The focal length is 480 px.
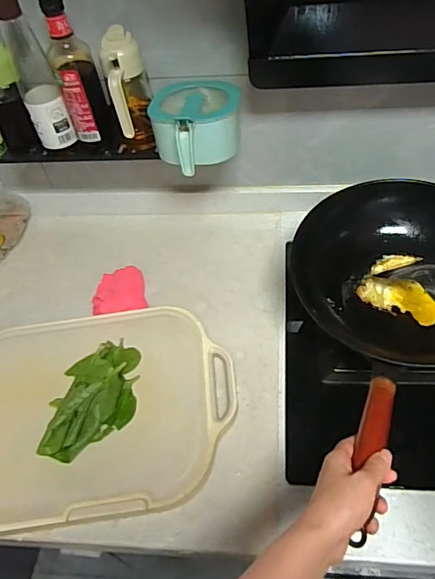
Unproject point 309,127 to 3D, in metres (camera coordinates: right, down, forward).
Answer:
(0.161, -0.286, 0.810)

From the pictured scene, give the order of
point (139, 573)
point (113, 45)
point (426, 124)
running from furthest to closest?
point (139, 573) → point (426, 124) → point (113, 45)

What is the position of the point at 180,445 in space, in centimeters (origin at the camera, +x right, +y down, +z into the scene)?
(-4.9, 21.0, 71.0)

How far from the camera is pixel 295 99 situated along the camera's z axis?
2.522 feet

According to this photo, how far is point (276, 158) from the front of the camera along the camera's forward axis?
0.868 metres

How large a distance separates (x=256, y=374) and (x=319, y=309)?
14.3 centimetres

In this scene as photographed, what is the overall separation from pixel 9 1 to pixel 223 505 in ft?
2.415

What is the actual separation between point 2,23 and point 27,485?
63.4 centimetres

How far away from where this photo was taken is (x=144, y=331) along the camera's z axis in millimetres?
823

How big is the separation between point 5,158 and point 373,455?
2.431 ft

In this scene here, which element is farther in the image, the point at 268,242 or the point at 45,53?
the point at 268,242

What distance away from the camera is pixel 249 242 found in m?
0.930

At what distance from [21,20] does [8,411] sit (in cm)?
57.2

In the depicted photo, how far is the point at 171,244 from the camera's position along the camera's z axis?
0.955 m

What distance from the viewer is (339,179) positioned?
0.883 meters

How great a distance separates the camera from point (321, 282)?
744mm

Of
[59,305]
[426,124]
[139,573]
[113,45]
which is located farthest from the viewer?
[139,573]

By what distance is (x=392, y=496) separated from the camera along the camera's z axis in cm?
65.7

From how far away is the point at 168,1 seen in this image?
0.662 metres

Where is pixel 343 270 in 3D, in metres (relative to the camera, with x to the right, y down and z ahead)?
(0.198, -0.032, 0.754)

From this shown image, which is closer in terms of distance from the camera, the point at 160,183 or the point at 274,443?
the point at 274,443
